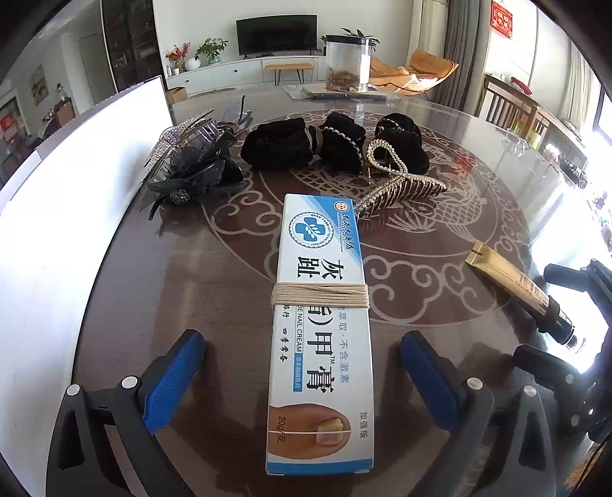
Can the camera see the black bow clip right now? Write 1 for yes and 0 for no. 1
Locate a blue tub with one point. I don't see a blue tub.
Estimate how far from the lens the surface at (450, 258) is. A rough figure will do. around 14 cm
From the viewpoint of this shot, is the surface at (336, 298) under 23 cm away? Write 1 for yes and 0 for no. 1
